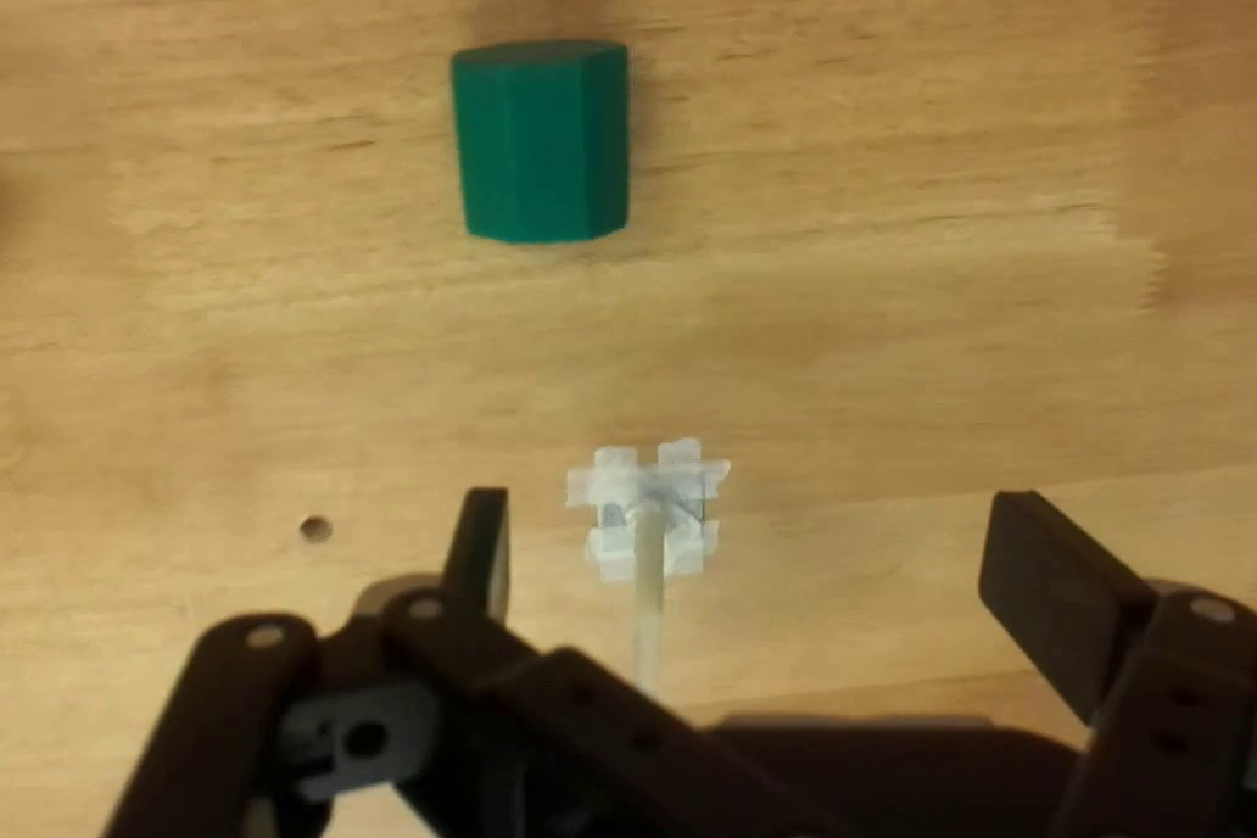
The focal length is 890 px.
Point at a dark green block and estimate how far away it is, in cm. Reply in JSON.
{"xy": [540, 88], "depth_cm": 17.9}
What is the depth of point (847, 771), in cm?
8.9
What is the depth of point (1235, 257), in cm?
24.8
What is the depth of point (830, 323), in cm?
24.7
